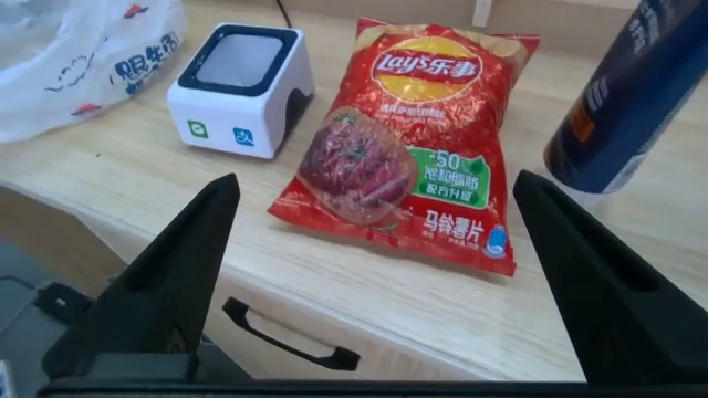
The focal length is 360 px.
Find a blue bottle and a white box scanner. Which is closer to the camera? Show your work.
Blue bottle: at (647, 75), depth ~ 18.3 cm
White box scanner: at (239, 94), depth ~ 29.2 cm
Compare the depths: 18.3 < 29.2
Answer: blue bottle
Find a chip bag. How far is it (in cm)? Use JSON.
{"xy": [396, 186], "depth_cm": 23.9}
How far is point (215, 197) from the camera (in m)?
0.103
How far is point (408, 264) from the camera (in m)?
0.255
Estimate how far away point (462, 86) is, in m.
0.261
